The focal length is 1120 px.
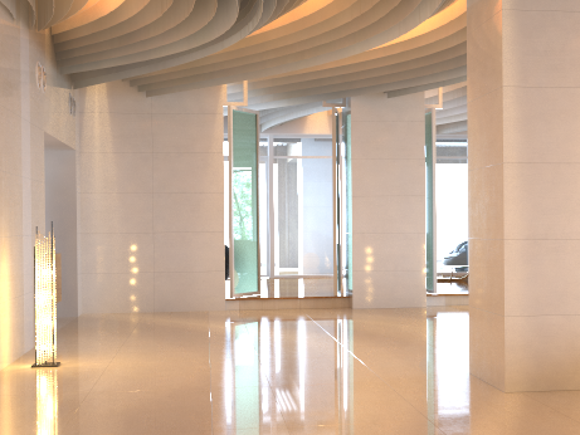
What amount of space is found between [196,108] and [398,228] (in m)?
3.85

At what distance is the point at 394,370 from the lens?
10.5 m

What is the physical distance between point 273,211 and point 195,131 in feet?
24.5

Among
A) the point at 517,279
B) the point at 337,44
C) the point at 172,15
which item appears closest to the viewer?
the point at 517,279

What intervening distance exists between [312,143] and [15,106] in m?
14.3

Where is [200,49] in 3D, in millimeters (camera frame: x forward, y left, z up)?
(14141, 1094, 2086)

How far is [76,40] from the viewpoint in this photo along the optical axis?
1509cm

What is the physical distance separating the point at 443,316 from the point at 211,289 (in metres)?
4.07

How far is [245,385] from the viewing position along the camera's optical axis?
9.75m

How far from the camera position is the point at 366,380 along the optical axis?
9.89 m

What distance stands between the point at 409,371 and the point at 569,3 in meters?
3.69

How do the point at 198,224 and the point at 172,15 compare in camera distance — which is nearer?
the point at 172,15

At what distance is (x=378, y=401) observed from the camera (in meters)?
8.66

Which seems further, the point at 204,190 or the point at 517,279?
the point at 204,190

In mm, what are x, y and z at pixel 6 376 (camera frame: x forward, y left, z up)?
(10734, 2617, -1487)

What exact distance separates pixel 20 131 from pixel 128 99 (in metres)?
6.01

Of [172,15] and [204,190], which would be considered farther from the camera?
[204,190]

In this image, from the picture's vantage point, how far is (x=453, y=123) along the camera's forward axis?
24739mm

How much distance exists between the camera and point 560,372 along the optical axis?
8986 millimetres

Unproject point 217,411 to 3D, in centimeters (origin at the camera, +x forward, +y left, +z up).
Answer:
(838, 54, -145)

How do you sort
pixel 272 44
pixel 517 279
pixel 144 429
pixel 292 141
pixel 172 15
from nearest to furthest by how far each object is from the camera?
pixel 144 429
pixel 517 279
pixel 172 15
pixel 272 44
pixel 292 141

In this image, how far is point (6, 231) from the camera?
11668mm

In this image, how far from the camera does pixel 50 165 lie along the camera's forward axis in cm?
1787
